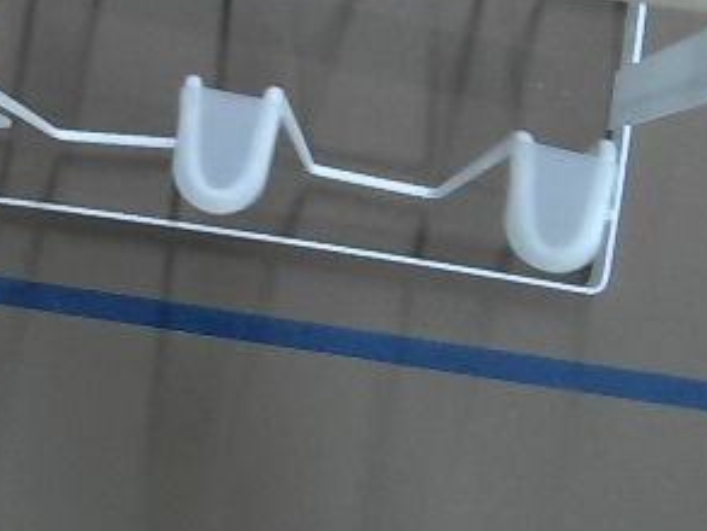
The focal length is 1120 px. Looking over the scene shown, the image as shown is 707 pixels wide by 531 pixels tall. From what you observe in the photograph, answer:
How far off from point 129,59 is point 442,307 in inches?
5.37

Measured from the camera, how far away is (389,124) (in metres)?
0.38

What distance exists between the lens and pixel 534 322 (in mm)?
389

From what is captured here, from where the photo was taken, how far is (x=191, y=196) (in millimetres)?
223

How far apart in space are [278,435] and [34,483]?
3.38 inches

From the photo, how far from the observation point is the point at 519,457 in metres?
0.39

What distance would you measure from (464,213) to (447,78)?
0.152 ft

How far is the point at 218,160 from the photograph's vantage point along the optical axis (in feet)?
0.73

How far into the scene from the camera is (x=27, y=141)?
372 mm

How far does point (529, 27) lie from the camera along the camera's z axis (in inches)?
15.12

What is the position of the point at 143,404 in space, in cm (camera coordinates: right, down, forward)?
(-7.2, 4.8, 38.3)

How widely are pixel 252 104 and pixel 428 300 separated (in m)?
0.17

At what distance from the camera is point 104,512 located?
0.38 metres

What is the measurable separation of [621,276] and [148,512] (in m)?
0.18

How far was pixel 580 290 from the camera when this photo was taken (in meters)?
0.38

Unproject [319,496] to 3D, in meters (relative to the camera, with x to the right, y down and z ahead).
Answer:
(-0.012, 0.078, 0.388)

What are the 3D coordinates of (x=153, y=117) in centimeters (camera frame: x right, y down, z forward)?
(-6.8, -5.1, 37.5)

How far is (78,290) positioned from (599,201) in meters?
0.21
